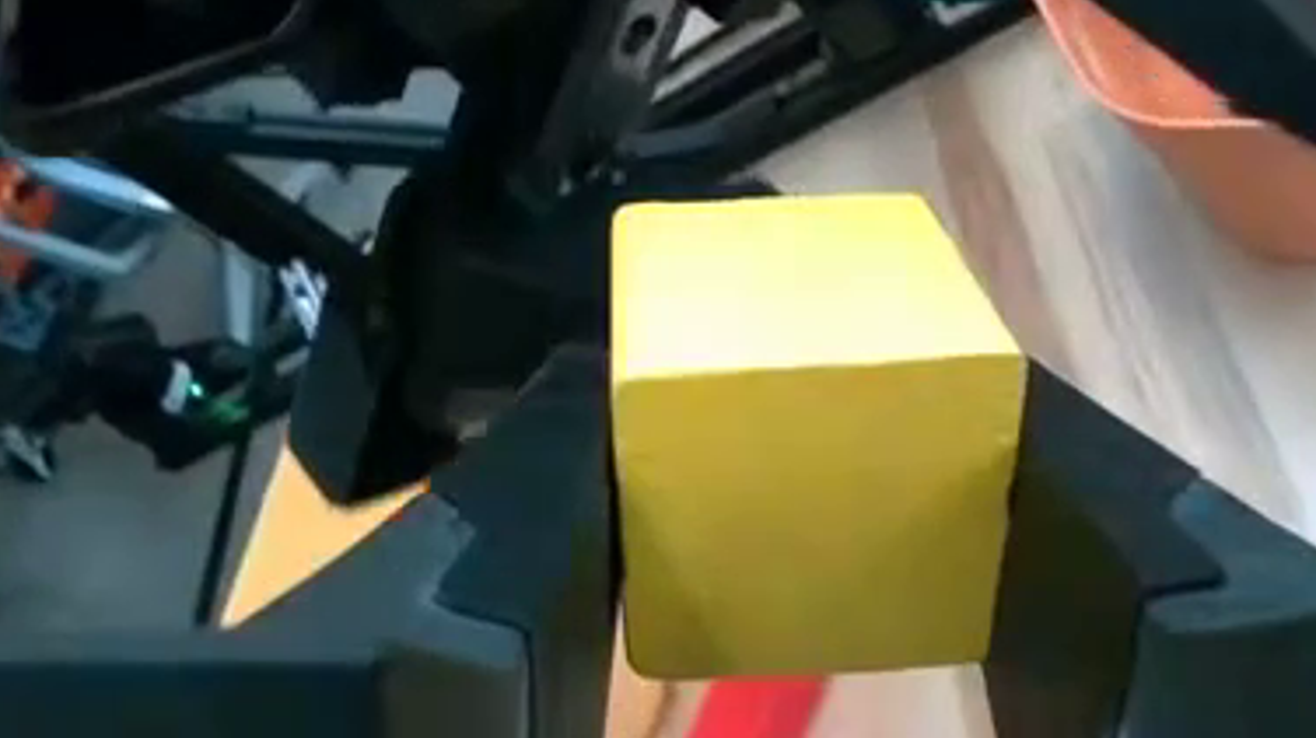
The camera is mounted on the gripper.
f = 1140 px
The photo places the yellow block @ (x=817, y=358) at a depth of 84mm.
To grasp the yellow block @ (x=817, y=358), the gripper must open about 30mm.
